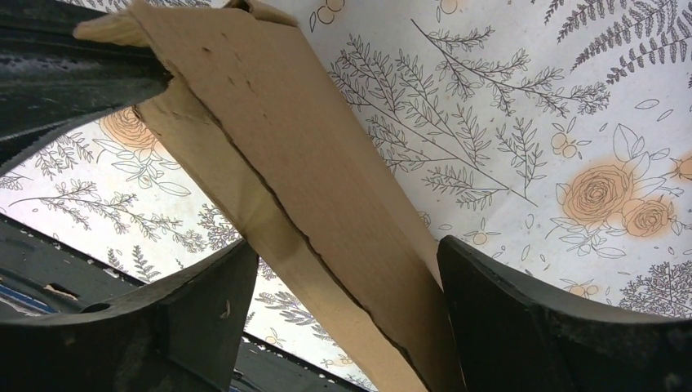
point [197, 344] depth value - 9.0 cm
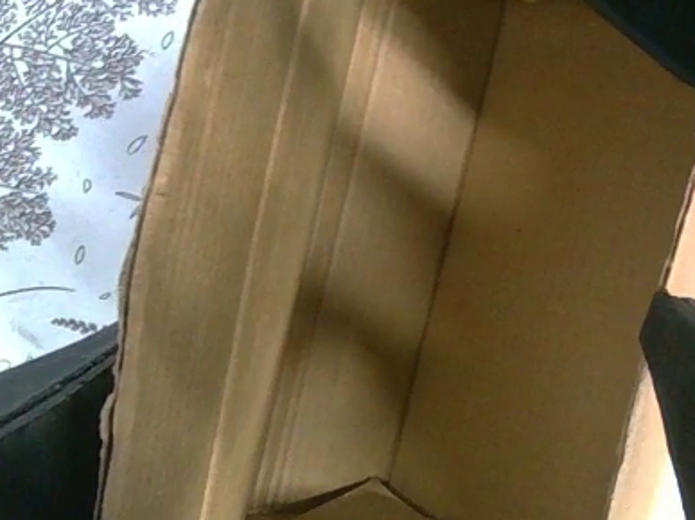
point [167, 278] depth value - 9.8 cm
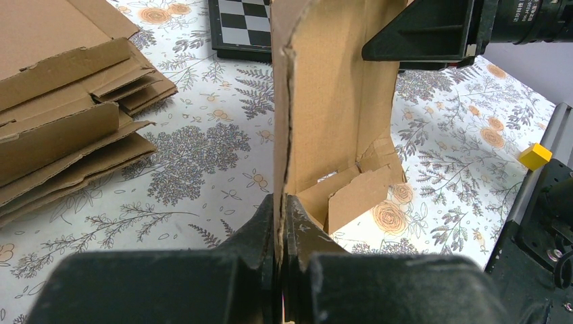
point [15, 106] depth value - 25.3 cm
